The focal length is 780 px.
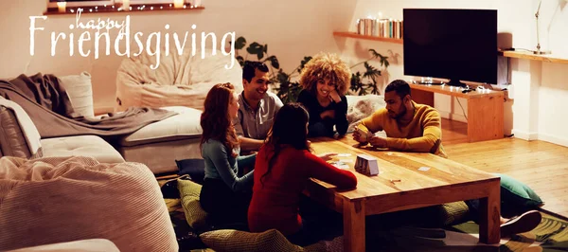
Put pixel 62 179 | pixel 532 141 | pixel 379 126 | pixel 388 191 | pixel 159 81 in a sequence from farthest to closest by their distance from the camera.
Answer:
1. pixel 159 81
2. pixel 532 141
3. pixel 379 126
4. pixel 388 191
5. pixel 62 179

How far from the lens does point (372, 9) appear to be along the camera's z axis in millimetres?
9273

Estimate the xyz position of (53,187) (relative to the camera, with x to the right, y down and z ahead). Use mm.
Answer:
(-823, 218, 2773)

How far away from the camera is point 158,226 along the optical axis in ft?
10.1

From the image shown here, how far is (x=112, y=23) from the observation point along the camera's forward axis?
885 centimetres

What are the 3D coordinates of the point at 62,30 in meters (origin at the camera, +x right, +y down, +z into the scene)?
(-2.47, -1.06, 8.66)

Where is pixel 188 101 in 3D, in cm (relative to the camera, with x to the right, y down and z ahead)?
(-96, -24, 780)

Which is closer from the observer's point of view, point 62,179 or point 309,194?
point 62,179

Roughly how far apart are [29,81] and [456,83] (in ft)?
13.0

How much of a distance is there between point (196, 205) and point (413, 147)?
1.34 m

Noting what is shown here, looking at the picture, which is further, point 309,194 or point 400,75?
point 400,75

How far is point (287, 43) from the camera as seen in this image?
9727 millimetres

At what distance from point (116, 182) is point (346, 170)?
1.56 metres

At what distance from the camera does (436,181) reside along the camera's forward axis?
12.7 ft

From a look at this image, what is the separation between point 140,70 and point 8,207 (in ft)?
18.6

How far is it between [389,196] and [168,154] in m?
2.60

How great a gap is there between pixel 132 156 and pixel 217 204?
1.62 meters

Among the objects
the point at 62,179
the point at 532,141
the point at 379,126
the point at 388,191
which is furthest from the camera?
the point at 532,141

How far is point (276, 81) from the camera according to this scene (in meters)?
9.07

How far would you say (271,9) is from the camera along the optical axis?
31.4ft

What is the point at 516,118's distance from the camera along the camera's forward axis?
7199mm

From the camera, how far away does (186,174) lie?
17.7 ft

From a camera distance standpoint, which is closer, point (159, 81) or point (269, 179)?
point (269, 179)
